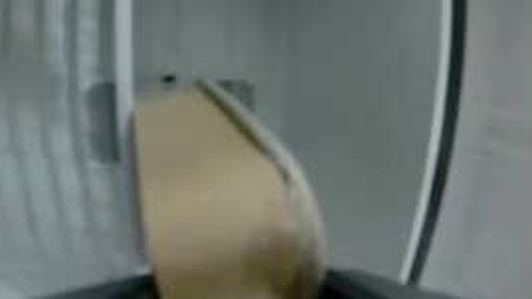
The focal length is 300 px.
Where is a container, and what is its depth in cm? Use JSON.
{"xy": [220, 256], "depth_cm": 7.6}
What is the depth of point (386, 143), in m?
0.219
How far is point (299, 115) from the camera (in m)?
0.327
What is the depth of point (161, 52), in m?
0.302
